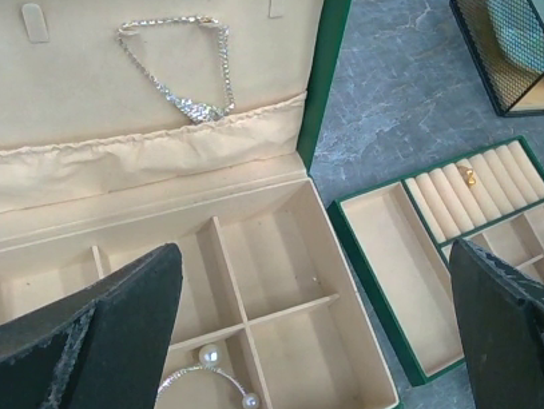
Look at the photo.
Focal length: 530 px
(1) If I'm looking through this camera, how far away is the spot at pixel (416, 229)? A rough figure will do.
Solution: Roughly 44 cm.
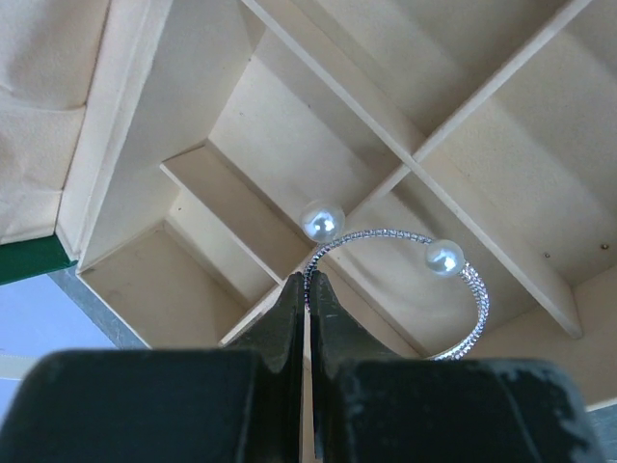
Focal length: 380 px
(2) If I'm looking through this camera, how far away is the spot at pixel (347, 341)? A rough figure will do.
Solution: Roughly 8 cm.
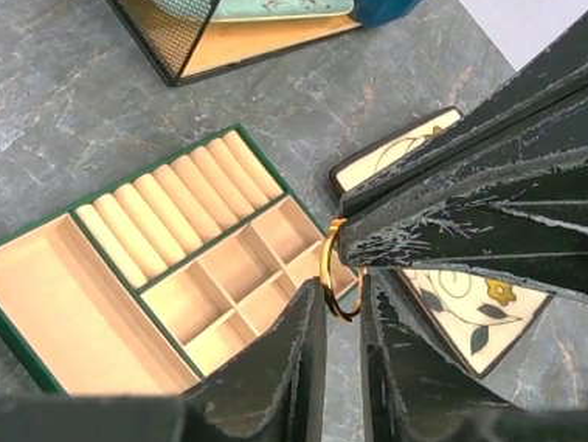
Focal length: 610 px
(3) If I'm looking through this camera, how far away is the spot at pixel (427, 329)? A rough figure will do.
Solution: Roughly 49 cm.
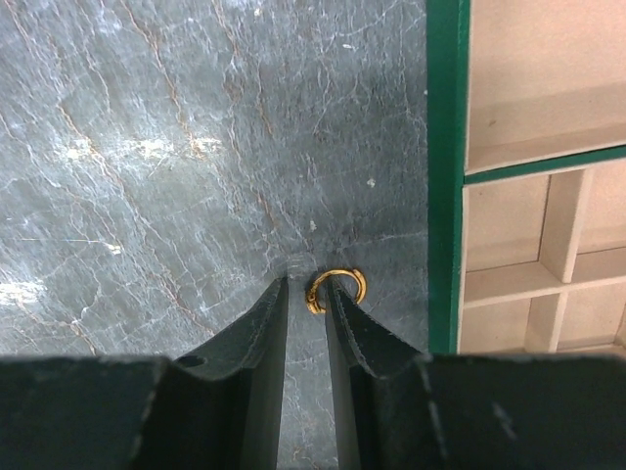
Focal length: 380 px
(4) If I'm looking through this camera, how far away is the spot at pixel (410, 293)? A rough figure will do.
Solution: Roughly 16 cm.
